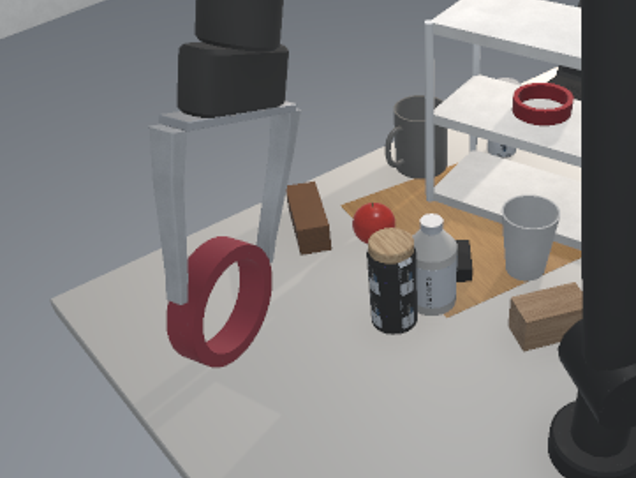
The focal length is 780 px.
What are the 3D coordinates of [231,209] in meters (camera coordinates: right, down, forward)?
(-0.311, -0.107, 2.953)

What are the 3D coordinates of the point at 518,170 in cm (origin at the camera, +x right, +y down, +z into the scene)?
(34.5, -11.9, 132.7)

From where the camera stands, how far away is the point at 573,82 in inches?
61.80

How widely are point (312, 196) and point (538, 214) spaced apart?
1.176 ft

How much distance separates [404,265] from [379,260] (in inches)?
1.27

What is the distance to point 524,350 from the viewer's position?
101.5 cm

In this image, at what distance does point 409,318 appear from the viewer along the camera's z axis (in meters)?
1.050

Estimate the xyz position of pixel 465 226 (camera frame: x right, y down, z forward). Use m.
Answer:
(0.237, -0.020, 1.243)

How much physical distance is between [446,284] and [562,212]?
0.290 meters

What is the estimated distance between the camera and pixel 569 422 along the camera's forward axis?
0.875 m

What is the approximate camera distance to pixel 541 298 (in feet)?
3.335

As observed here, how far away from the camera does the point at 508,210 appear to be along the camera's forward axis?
43.92 inches

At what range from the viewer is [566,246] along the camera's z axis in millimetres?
1181

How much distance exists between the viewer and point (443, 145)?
1337mm

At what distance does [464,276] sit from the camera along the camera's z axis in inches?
44.54
